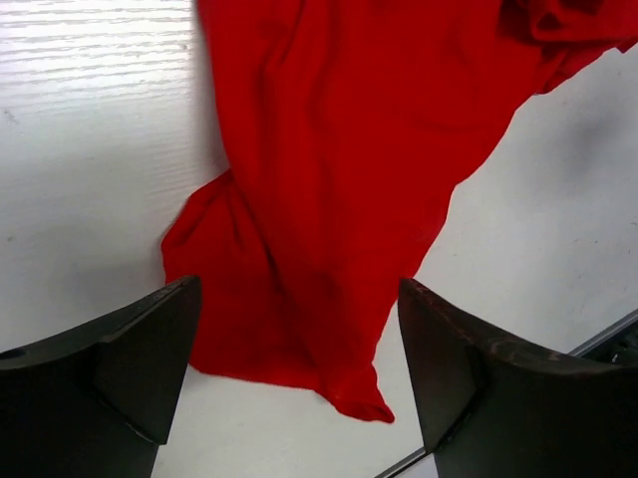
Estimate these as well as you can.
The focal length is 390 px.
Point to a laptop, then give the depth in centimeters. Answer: I don't see a laptop.
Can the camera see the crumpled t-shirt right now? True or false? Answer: true
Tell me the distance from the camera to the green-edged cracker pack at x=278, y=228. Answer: I don't see any green-edged cracker pack in this image.
